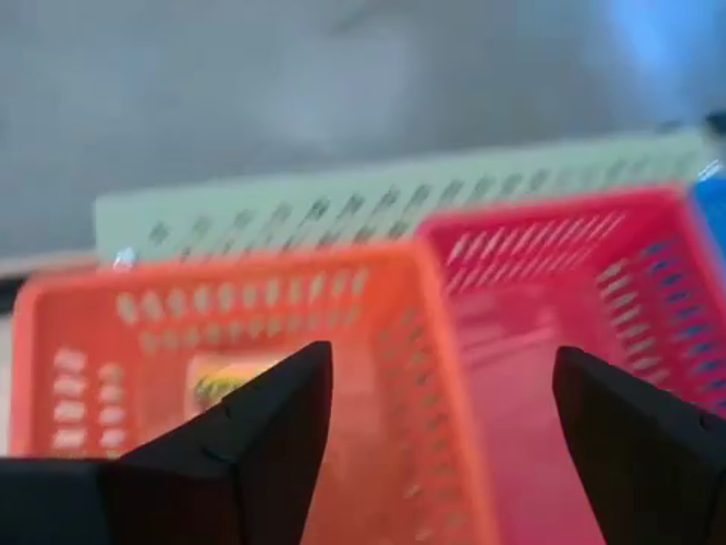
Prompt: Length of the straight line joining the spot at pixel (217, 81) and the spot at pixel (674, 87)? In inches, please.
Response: Just about 48.9 in.

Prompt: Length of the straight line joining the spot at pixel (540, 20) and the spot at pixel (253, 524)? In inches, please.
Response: Just about 62.8 in.

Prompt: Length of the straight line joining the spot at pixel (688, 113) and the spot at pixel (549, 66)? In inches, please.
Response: Just about 16.5 in.

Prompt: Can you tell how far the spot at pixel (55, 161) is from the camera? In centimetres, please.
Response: 103.8 cm from the camera.

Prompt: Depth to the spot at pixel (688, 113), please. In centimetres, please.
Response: Somewhere near 132.5 cm.

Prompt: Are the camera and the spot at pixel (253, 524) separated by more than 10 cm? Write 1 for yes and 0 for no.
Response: 0

